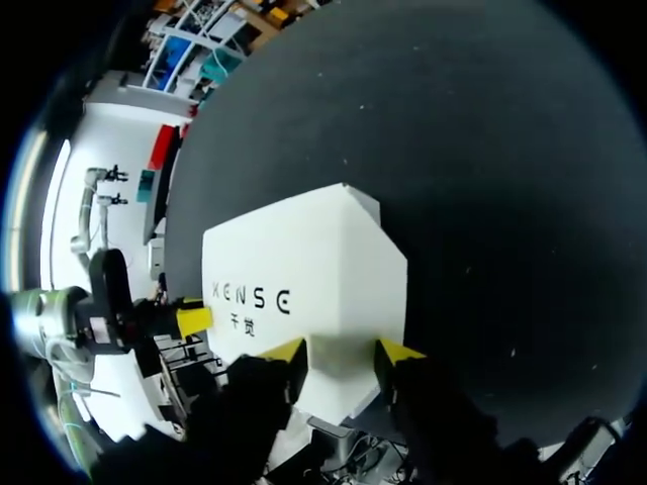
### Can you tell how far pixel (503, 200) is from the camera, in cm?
9.5 centimetres

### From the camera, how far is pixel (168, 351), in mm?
1853 millimetres

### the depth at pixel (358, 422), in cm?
15.0 centimetres

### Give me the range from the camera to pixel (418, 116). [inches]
4.8 inches

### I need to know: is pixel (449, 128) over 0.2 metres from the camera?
no

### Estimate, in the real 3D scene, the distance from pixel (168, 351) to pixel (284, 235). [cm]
297.9 centimetres

